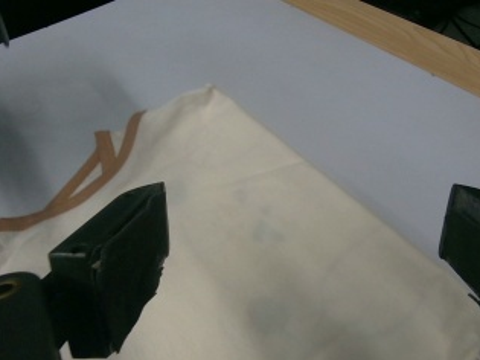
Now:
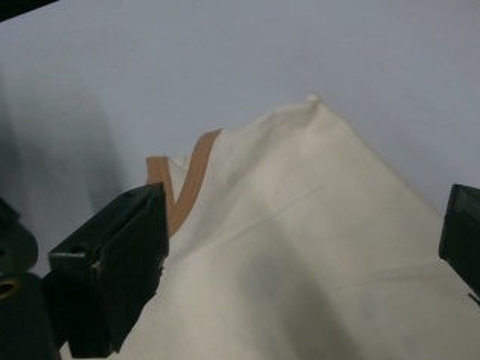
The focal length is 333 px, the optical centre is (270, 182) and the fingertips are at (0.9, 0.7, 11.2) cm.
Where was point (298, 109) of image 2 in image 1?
[200, 93]
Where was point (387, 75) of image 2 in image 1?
[261, 69]
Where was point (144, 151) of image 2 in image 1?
[91, 130]
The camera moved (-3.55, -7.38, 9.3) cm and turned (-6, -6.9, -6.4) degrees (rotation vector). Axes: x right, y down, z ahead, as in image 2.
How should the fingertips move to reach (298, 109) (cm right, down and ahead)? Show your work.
In image 1: (200, 93)
Lens distortion: small
Without the rotation = (200, 93) rotated by (6, 6.9, 6.4) degrees = (252, 51)
Parallax in y = 51 - 109 = -58 px
Pixels from centre = 51 - 182 = -131 px
Depth = (focal length * move down - pixels from centre * move ahead) / parallax = (333 * (-7.38) - (-131) * 9.3) / (-58) = (-2457.54 - (-1218.3)) / (-58) = -1239.24 / (-58) = 21.4 cm
Right of the camera = (x - centre x) * depth / focal length = (298 - 270) * 21.4 / 333 = 1.8 cm
Down from the camera = (y - centre y) * depth / focal length = (109 - 182) * 21.4 / 333 = -4.7 cm
From the fingertips = (right, down, depth) - fingertips = (1.8, -4.7, 21.4) - (0.9, 0.7, 11.2) = (0.9, -5.4, 10.2) cm
If I closed now, would that point be between the fingertips? no
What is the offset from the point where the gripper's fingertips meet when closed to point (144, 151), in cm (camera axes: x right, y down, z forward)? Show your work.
In image 1: (91, 130)
Lens distortion: small
Without the rotation = (91, 130) rotated by (6, 6.9, 6.4) degrees = (145, 80)
Parallax in y = 80 - 151 = -71 px
Pixels from centre = 80 - 182 = -102 px
Depth = (focal length * move down - pixels from centre * move ahead) / parallax = (333 * (-7.38) - (-102) * 9.3) / (-71) = (-2457.54 - (-948.6)) / (-71) = -1508.94 / (-71) = 21.3 cm
Right of the camera = (x - centre x) * depth / focal length = (144 - 270) * 21.3 / 333 = -8.1 cm
Down from the camera = (y - centre y) * depth / focal length = (151 - 182) * 21.3 / 333 = -2.0 cm
From the fingertips = (right, down, depth) - fingertips = (-8.1, -2.0, 21.3) - (0.9, 0.7, 11.2) = (-9.0, -2.7, 10.1) cm
If I closed now, would that point be between the fingertips? no
